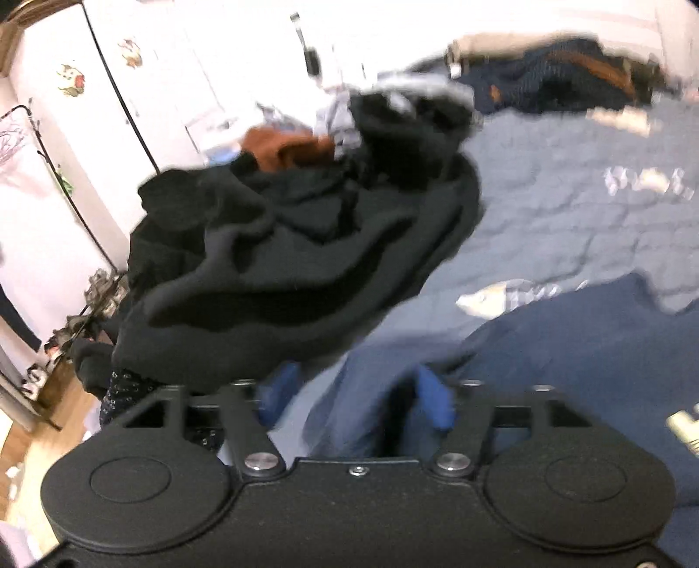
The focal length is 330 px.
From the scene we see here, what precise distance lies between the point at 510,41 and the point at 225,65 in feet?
5.888

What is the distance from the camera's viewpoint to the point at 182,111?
173.6 centimetres

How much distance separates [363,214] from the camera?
1.371 feet

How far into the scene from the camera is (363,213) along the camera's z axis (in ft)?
1.384

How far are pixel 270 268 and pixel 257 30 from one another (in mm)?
2047

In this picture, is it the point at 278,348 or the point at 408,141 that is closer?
the point at 278,348

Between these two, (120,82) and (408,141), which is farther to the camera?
(120,82)

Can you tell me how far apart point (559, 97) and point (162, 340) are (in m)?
0.968

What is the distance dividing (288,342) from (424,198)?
0.794 ft

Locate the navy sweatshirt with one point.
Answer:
(567,349)

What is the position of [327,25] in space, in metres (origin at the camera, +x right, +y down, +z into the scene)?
(-0.165, -1.466, 1.384)

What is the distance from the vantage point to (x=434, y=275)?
1.171ft

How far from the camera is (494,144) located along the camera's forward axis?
56.1cm

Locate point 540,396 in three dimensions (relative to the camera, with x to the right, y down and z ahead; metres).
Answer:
(0.056, 0.034, 0.084)

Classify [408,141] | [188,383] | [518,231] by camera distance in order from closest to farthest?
[188,383] < [518,231] < [408,141]

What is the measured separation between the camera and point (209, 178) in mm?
350

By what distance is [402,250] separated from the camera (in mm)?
359

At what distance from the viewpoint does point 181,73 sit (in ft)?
5.438
